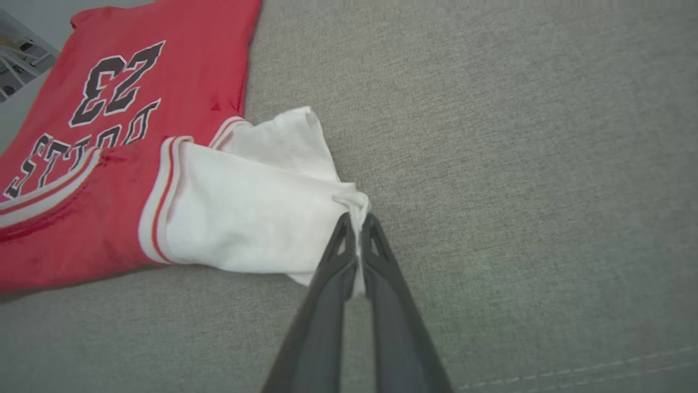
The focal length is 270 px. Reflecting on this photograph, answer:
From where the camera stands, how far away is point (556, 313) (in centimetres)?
9.5

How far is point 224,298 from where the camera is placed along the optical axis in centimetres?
13.5

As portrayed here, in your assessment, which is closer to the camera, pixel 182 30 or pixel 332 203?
pixel 332 203

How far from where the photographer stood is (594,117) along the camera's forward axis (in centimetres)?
11.0

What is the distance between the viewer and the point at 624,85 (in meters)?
0.112

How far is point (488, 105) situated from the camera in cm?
12.7

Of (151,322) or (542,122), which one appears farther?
(151,322)

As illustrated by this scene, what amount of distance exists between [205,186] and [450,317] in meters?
0.120

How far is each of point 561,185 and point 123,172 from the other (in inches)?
8.73

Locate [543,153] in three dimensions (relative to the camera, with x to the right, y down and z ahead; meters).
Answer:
(0.083, -0.018, 0.112)

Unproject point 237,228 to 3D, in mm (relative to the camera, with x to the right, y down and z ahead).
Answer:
(-47, 14, 114)

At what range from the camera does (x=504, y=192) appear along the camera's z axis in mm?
112

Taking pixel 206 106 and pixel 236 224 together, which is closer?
pixel 236 224

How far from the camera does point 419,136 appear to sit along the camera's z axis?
13.2 cm

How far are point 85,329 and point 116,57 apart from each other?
255 mm

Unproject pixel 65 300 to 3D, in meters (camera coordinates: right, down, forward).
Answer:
(-0.187, 0.070, 0.168)

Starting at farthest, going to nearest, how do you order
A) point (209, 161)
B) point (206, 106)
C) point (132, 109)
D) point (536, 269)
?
point (132, 109) → point (206, 106) → point (209, 161) → point (536, 269)

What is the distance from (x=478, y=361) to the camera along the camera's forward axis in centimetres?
9.9

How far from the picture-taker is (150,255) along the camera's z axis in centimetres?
12.7

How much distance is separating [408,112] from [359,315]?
0.102 m

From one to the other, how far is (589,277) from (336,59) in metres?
0.169

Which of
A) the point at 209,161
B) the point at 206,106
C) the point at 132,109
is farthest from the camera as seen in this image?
the point at 132,109

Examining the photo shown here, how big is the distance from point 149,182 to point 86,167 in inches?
3.14
